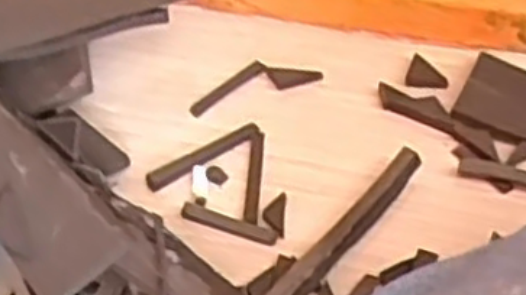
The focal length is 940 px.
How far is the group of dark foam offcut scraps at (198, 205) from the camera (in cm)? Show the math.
Endpoints: (146, 177), (282, 234)
Physical size ≈ 9.7 cm
Apparent size = √((282 − 146)² + (234 − 177)²) = 147 px
Depth = focal length × physical size / apparent size = 940 × 9.7 / 147 = 62.0 cm
